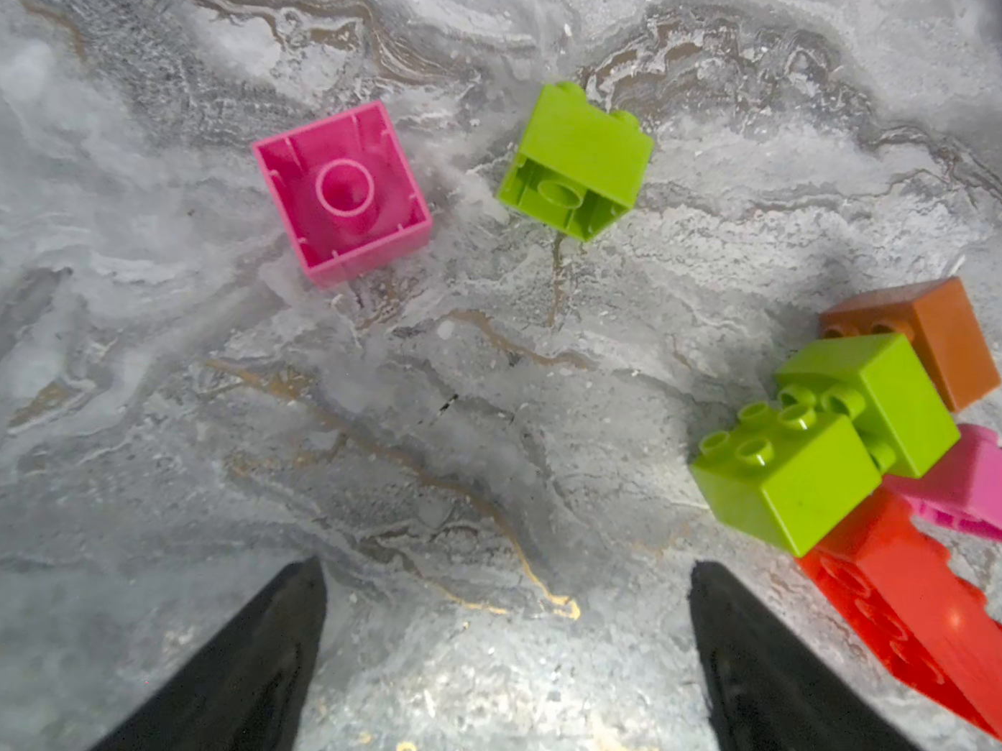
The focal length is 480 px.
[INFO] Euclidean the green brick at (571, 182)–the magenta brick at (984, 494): 13.9cm
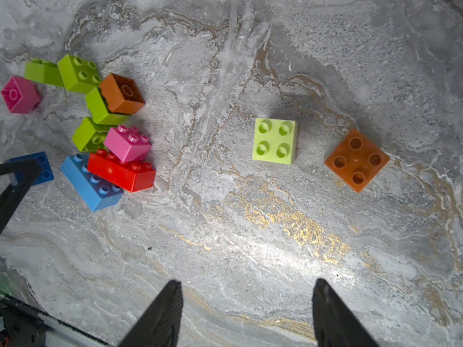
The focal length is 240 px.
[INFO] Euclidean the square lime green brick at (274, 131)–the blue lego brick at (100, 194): 19.9cm
